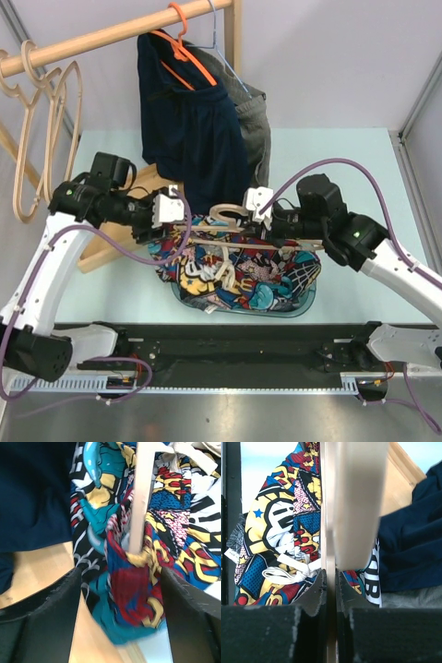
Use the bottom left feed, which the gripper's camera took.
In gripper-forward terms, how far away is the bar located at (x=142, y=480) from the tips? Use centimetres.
~3.2 cm
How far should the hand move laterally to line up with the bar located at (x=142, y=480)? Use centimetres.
1.5 cm to the right
